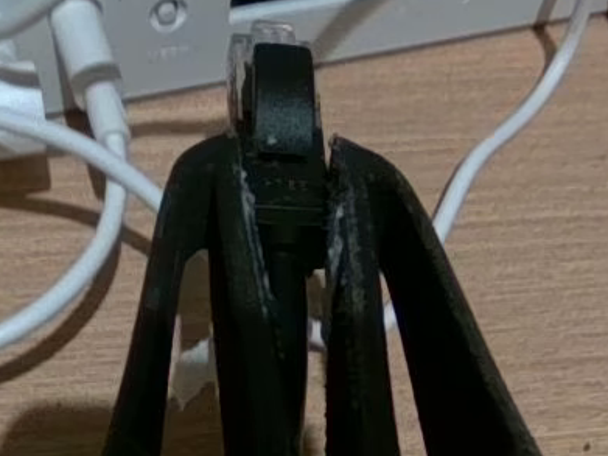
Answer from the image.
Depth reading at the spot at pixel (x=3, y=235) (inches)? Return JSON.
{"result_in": 6.9}
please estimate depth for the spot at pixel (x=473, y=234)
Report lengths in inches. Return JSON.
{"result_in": 7.4}
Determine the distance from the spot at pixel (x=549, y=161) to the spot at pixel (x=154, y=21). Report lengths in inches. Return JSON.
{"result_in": 3.2}
